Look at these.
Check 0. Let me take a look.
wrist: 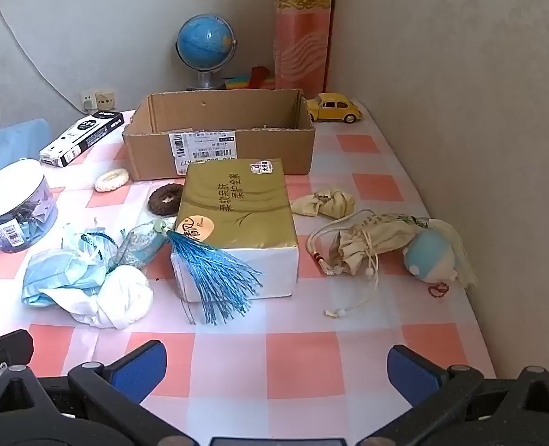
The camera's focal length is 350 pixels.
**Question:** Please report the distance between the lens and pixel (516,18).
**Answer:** 0.196 m, roughly.

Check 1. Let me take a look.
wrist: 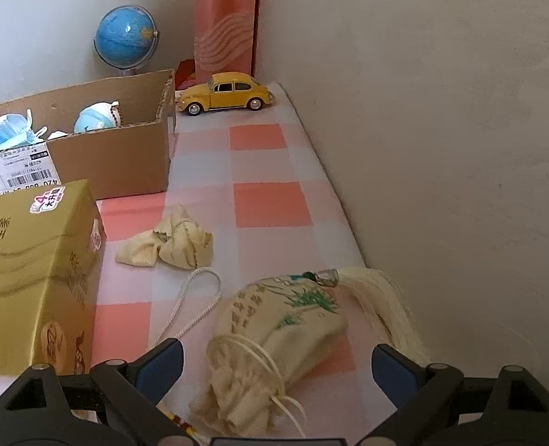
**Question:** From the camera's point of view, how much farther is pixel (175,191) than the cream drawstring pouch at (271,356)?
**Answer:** Estimated 0.146 m.

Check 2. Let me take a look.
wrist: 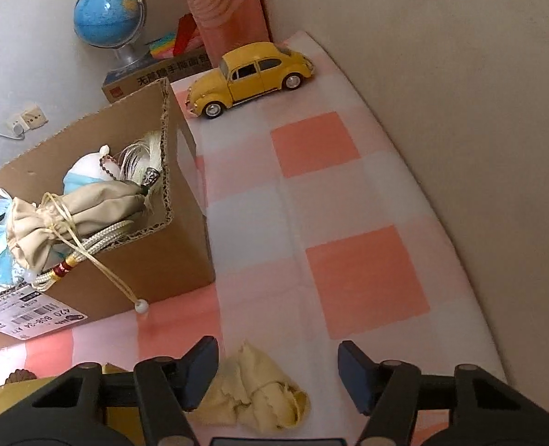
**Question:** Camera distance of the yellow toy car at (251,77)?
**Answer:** 0.277 m, roughly.

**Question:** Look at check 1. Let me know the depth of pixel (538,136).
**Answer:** Close to 0.089 m.

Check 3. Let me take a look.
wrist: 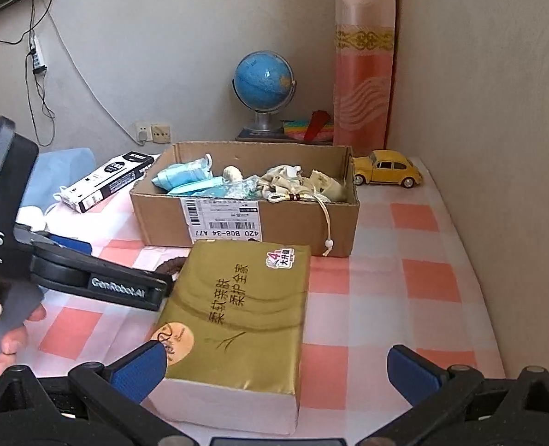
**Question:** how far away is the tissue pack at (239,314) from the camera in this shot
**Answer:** Roughly 0.204 m from the viewpoint.

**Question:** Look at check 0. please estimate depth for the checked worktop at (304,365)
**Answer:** 0.235 m from the camera.

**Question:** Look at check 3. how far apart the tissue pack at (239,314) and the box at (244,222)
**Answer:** About 0.134 m.

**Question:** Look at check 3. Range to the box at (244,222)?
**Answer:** Maybe 0.325 m.

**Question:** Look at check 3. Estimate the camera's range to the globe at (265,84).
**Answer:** That's 1.050 m.

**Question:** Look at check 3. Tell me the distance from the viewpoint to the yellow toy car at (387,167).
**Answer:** 0.455 m, roughly.

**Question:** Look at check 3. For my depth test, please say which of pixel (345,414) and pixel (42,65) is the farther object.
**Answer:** Farther: pixel (42,65)

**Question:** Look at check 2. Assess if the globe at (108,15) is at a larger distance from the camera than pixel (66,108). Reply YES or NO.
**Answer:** NO.

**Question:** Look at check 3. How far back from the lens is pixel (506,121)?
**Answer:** That's 0.267 m.

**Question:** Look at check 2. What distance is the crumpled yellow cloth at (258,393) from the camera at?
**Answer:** Depth: 0.131 m.

